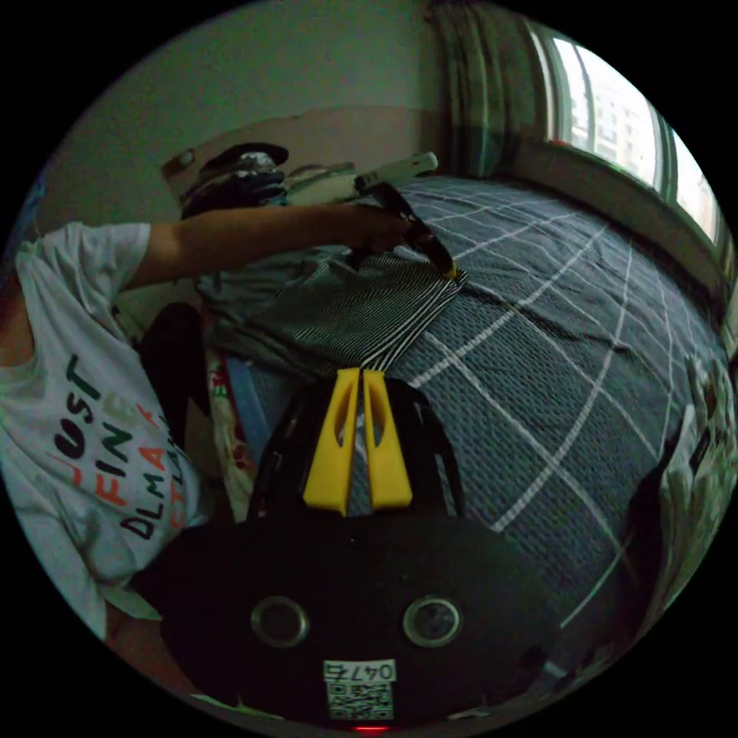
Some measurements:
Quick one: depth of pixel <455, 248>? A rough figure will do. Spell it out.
Six hundred sixty-two millimetres.
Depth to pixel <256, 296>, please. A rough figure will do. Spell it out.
Six hundred seventeen millimetres.
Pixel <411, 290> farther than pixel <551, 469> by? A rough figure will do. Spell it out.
Two hundred thirty millimetres.
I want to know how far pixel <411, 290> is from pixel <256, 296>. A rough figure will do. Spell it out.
Four hundred eighty-six millimetres.
